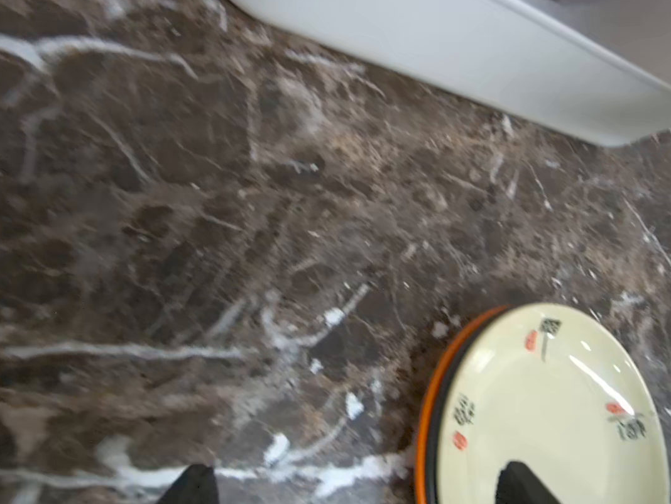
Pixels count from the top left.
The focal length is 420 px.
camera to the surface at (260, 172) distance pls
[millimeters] Roughly 201mm.
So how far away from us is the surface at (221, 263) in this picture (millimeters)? Maybe 185mm.
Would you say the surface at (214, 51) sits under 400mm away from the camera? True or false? true
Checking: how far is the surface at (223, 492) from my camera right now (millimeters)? 168mm, roughly.
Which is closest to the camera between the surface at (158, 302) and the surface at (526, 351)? The nearer one is the surface at (158, 302).
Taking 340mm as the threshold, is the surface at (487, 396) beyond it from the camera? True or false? false
